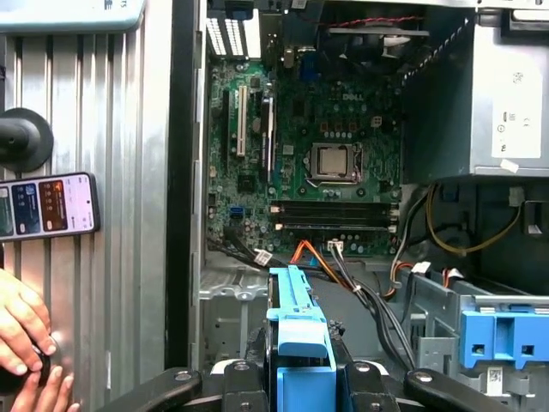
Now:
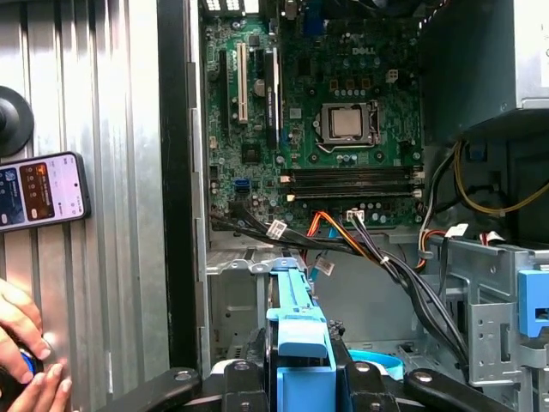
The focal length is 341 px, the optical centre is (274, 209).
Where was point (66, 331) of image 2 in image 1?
[72, 332]
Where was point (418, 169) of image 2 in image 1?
[394, 207]
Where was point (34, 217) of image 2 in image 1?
[49, 228]
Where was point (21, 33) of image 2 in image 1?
[46, 61]
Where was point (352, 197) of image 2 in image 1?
[333, 228]
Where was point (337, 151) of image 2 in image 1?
[323, 186]
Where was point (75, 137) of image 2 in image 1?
[90, 159]
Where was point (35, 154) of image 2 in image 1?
[53, 172]
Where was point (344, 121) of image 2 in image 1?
[331, 159]
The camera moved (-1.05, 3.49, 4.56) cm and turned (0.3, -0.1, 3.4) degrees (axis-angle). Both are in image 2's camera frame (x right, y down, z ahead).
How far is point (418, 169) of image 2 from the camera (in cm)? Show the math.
Same point in image 1: (394, 207)
Lens distortion: small
Without the rotation = (394, 207) rotated by (-0.3, 0.1, -3.4) degrees = (394, 202)
Shift in y = 202 - 169 = 33 px
Pixels from centre = 202 - 209 = -7 px
Depth = (focal length * move down - pixels from centre * move ahead) / shift = (341 * 3.49 - (-7) * 4.56) / 33 = (1190.09 - (-31.92)) / 33 = 1222.01 / 33 = 37.0 cm
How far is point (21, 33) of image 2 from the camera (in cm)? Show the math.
Same point in image 1: (46, 61)
Lens distortion: small
Without the rotation = (46, 61) rotated by (-0.3, 0.1, -3.4) degrees = (39, 77)
Shift in y = 77 - 33 = 44 px
Pixels from centre = 77 - 209 = -132 px
Depth = (focal length * move down - pixels from centre * move ahead) / shift = (341 * 3.49 - (-132) * 4.56) / 44 = (1190.09 - (-601.92)) / 44 = 1792.01 / 44 = 40.7 cm
